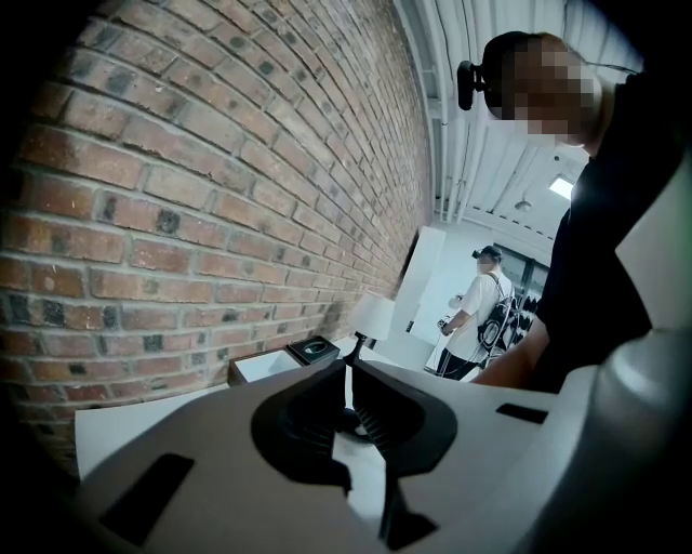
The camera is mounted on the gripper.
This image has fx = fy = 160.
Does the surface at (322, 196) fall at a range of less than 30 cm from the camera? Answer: No
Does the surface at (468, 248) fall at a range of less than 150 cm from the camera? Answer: No
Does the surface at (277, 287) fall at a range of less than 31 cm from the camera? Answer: No
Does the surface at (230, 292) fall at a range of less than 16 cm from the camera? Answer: No
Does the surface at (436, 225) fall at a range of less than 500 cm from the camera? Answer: Yes
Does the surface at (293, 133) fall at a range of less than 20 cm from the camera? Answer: No
